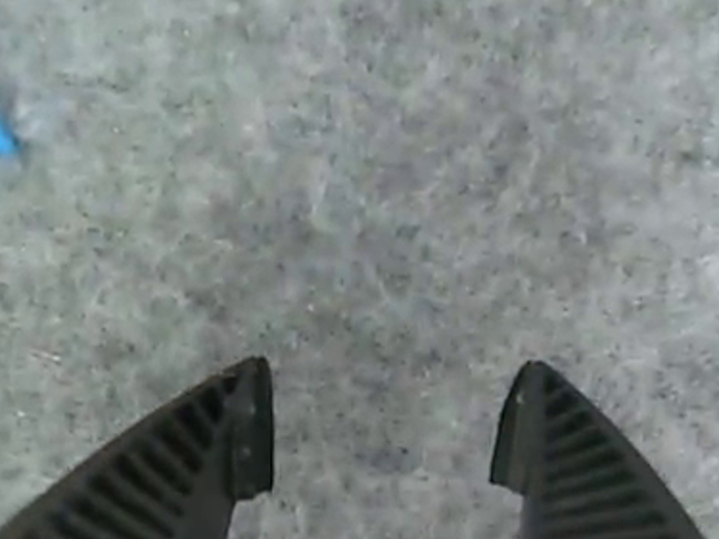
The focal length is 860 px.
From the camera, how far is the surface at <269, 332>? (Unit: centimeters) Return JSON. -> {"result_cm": 13.6}
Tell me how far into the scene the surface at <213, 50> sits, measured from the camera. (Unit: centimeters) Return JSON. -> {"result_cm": 13.2}
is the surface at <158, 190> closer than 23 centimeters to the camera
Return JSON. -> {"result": true}
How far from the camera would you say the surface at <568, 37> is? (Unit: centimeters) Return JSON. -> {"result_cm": 14.2}
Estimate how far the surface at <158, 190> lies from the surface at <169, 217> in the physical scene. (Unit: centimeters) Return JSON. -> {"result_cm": 0.4}
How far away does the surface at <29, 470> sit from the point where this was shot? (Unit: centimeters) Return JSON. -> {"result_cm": 13.0}
